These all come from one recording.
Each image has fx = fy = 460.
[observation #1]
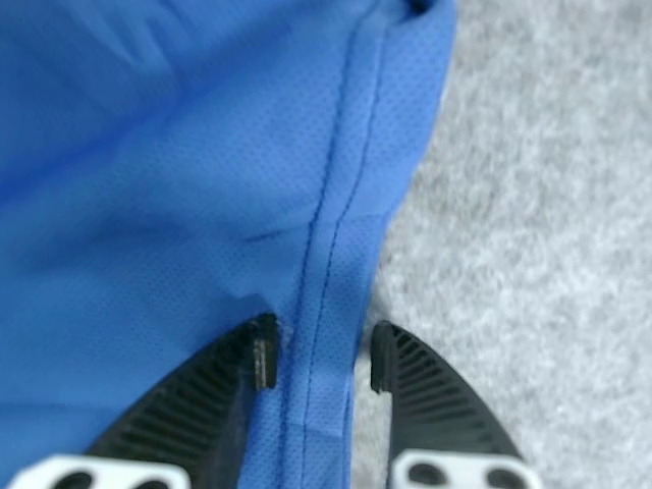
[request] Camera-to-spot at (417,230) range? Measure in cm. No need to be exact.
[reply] 14 cm
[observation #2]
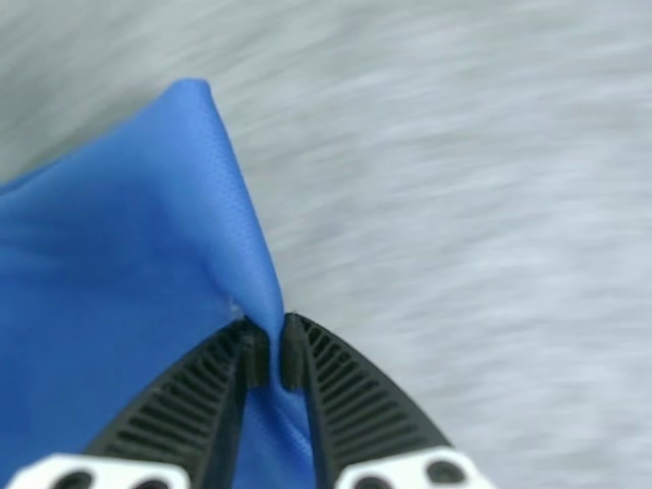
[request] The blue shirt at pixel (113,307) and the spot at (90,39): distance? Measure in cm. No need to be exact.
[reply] 10 cm
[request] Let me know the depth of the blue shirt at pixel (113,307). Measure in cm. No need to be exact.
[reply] 15 cm
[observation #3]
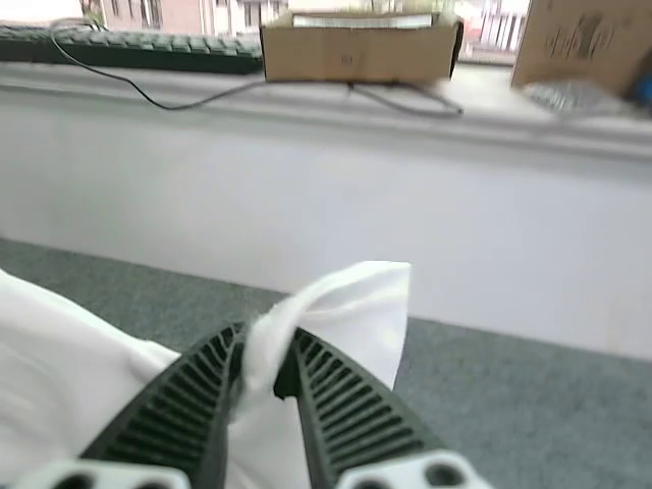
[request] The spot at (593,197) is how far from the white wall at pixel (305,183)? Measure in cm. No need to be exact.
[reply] 32 cm
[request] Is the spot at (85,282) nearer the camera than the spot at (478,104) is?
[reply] nope
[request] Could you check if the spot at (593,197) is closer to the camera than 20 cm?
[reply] nope
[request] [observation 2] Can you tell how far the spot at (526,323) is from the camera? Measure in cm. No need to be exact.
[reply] 14 cm
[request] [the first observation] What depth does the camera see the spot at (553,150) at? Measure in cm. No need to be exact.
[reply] 14 cm
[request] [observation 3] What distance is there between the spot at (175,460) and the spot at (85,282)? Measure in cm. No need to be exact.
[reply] 65 cm
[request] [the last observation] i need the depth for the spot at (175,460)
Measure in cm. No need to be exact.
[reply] 8 cm
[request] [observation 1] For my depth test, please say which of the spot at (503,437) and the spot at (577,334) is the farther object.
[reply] the spot at (577,334)
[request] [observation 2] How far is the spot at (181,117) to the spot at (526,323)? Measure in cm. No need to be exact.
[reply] 12 cm
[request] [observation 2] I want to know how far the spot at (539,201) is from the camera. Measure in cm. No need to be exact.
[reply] 14 cm
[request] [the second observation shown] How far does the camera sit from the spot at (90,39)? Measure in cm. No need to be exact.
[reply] 17 cm
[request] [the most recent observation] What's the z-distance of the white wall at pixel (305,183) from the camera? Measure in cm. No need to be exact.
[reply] 57 cm
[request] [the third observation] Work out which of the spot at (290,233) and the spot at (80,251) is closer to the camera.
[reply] the spot at (290,233)
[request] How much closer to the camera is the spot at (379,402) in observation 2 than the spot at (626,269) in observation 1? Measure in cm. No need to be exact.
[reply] 5 cm
